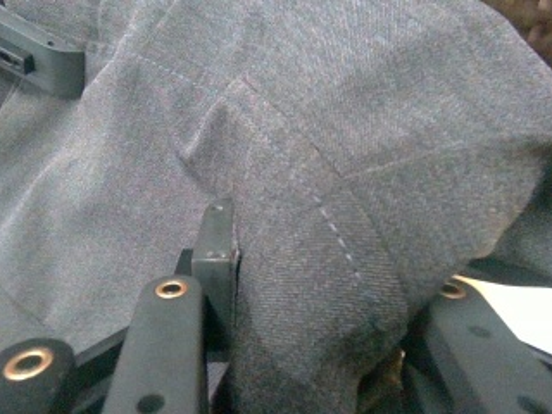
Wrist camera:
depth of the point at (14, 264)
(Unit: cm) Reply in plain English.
The camera is separated from the point at (14, 264) by 15.8 cm.
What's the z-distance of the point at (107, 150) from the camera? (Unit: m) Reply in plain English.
The distance from the camera to the point at (107, 150) is 0.128 m.
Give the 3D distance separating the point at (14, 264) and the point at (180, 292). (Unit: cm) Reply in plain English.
The vector from the point at (14, 264) to the point at (180, 292) has a length of 13.5 cm.
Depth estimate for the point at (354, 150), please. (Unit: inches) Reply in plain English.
In this image, the depth of the point at (354, 150) is roughly 2.8 in.
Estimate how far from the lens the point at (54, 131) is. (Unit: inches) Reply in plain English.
From the lens, the point at (54, 131) is about 6.5 in away.
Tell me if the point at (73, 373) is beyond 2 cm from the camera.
yes
